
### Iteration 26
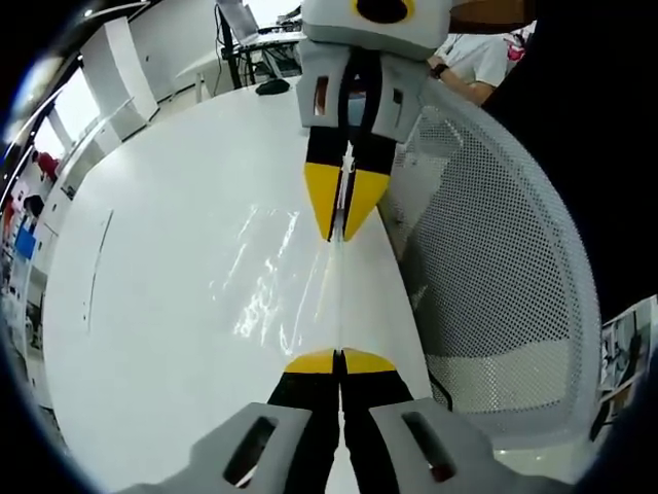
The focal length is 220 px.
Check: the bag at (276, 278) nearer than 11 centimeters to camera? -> No.
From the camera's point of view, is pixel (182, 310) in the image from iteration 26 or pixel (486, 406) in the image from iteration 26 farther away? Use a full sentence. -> When pixel (486, 406) in the image from iteration 26 and pixel (182, 310) in the image from iteration 26 are compared by camera distance, the farther is pixel (182, 310) in the image from iteration 26.

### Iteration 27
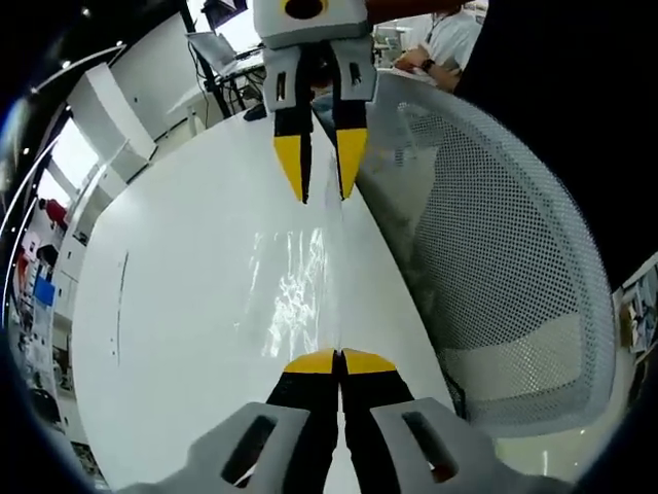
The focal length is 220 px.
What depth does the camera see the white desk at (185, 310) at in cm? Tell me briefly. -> The depth of the white desk at (185, 310) is 27.2 centimeters.
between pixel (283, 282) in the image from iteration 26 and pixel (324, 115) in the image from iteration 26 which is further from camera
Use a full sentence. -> As for pixel (283, 282) in the image from iteration 26 and pixel (324, 115) in the image from iteration 26, the farther away is pixel (283, 282) in the image from iteration 26.
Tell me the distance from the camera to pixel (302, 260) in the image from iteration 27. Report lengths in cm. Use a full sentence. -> Seen from the camera, pixel (302, 260) in the image from iteration 27 lies at a depth of 27.8 centimeters.
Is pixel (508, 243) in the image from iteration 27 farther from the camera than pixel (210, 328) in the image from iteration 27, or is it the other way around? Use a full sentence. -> Of pixel (508, 243) in the image from iteration 27 and pixel (210, 328) in the image from iteration 27, the one with the larger depth is pixel (210, 328) in the image from iteration 27.
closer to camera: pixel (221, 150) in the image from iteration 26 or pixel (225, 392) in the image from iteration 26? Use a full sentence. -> Out of pixel (221, 150) in the image from iteration 26 and pixel (225, 392) in the image from iteration 26, closest to the camera is pixel (225, 392) in the image from iteration 26.
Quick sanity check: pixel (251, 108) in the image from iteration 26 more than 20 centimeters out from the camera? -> Yes.
